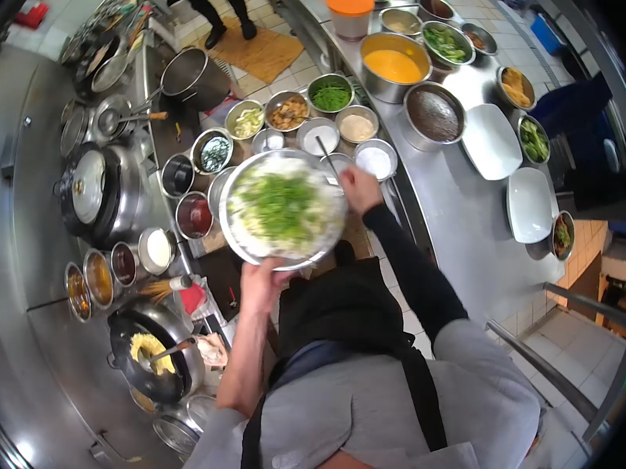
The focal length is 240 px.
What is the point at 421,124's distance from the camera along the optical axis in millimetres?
515

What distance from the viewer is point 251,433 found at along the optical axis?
8.49 inches

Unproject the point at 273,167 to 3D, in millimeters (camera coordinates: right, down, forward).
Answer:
(-70, -121, 418)

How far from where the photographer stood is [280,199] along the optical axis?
39.9cm

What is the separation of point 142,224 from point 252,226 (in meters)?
0.79

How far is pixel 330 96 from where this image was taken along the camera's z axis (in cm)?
68.1

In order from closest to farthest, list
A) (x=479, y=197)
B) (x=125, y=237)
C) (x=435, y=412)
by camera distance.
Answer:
(x=435, y=412) < (x=479, y=197) < (x=125, y=237)

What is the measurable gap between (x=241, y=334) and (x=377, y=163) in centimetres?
57.6

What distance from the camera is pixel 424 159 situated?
0.61m

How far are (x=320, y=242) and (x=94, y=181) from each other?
37.70 inches

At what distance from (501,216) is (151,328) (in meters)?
1.31

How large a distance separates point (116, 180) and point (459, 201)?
1.28m

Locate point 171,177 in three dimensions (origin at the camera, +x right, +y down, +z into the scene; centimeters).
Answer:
(-52.4, -21.4, 76.8)

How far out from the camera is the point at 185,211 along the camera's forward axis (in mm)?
751

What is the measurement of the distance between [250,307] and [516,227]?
2.412ft

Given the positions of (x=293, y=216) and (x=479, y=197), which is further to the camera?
(x=479, y=197)

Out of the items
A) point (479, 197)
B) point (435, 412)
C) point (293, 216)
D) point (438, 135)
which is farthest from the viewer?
point (479, 197)

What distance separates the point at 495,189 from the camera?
0.57m

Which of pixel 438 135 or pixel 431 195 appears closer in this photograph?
pixel 438 135

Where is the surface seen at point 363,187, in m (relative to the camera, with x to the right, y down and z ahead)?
(0.110, -0.102, 0.507)

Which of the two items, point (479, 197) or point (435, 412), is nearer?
point (435, 412)

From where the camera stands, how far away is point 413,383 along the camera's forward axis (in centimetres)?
21.1

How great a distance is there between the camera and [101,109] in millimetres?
718
